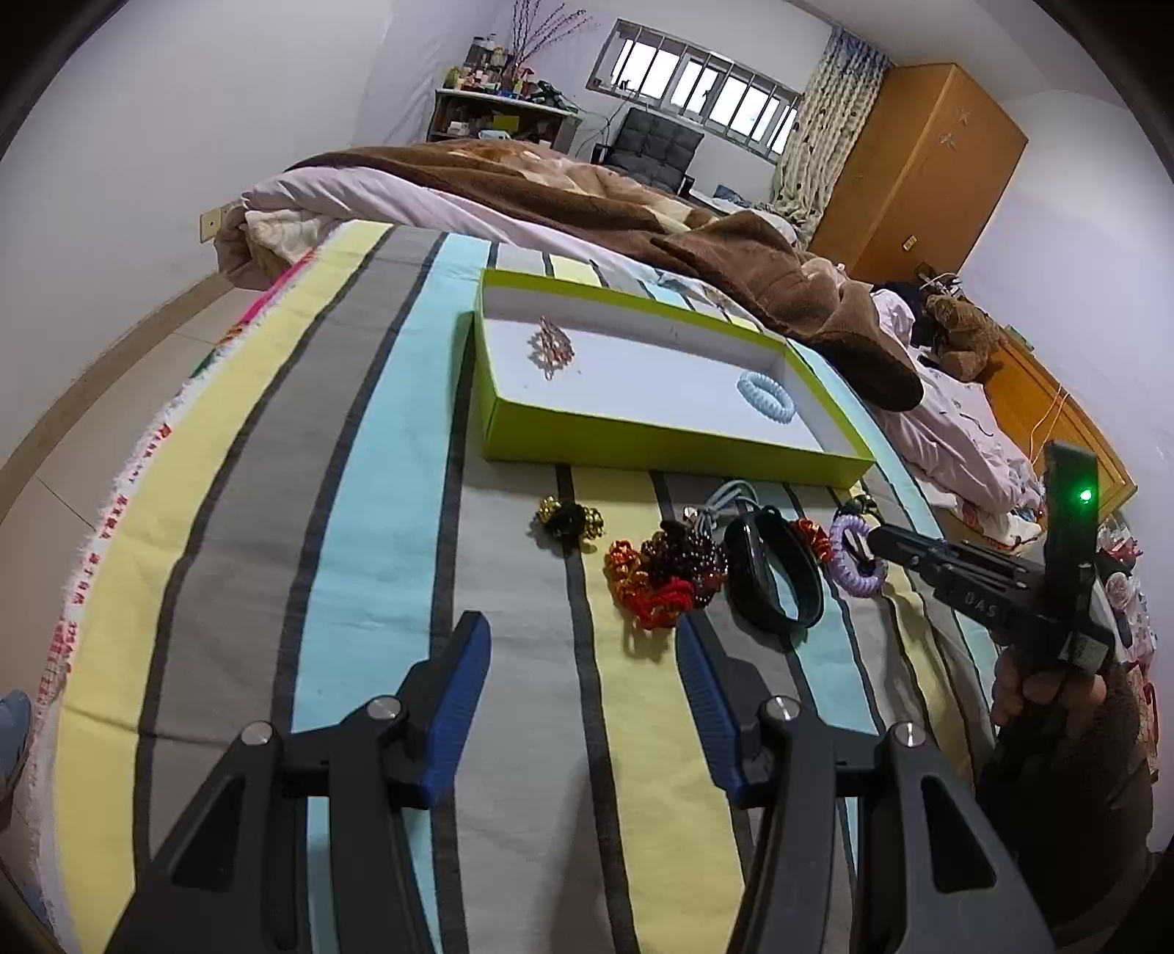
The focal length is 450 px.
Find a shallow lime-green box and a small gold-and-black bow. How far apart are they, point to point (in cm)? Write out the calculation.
Shallow lime-green box: pixel (661, 441), depth ≈ 21.5 cm
Small gold-and-black bow: pixel (569, 519), depth ≈ 18.3 cm
Difference across the image ≈ 5.7 cm
Depth difference = 21.5 - 18.3 = 3.2 cm
Total distance = √(difference across the image² + depth difference²) = √(5.7² + 3.2²) = 6.5 cm
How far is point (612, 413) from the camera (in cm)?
25.3
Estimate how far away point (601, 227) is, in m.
0.71
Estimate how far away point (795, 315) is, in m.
0.64
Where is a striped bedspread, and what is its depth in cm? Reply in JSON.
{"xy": [353, 514], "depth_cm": 15.9}
